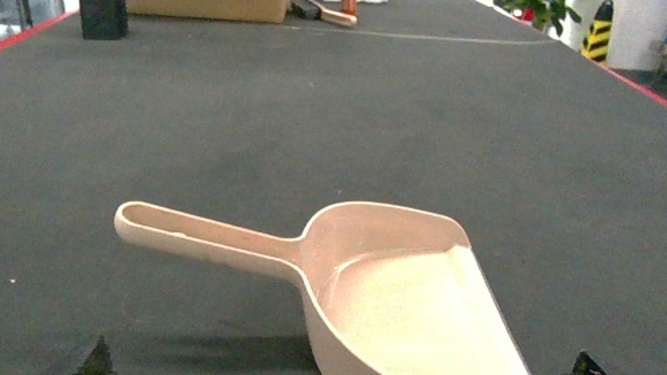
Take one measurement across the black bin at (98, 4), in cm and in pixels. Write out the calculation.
Real size ~ 9.8 cm
Edge pixels: (79, 5), (125, 4)
Size in pixels = sqrt((125 - 79)**2 + (5 - 4)**2) = 46 px
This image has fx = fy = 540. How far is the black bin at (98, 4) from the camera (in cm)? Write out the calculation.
Distance = focal length * real size / size in pixels = 540 * 9.8 / 46 = 115.0 cm
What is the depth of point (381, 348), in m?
0.384
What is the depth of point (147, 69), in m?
1.057
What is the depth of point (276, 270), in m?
0.355
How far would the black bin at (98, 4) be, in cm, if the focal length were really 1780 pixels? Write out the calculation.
Distance = focal length * real size / size in pixels = 1780 * 9.8 / 46 = 379.2 cm
